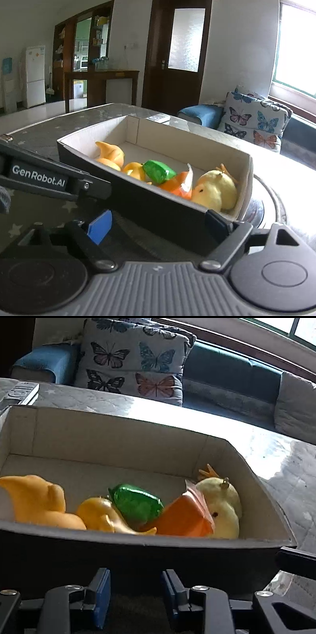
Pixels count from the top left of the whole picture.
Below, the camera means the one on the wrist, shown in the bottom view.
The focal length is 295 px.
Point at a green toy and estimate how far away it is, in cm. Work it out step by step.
Pixel: (135, 503)
Edge pixels: (122, 483), (151, 521)
Apparent size = sqrt((151 - 122)^2 + (521 - 483)^2) = 48 px
Real size: about 4.4 cm
Distance = focal length * real size / apparent size = 295 * 4.4 / 48 = 27.0 cm
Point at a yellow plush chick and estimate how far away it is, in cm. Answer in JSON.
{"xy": [222, 507], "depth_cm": 27.6}
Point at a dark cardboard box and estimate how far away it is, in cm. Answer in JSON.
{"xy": [95, 555], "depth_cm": 19.3}
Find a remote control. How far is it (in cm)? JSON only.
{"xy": [16, 396], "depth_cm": 46.5}
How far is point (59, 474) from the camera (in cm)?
33.8
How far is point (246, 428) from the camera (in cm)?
63.3
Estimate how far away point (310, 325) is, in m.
2.129
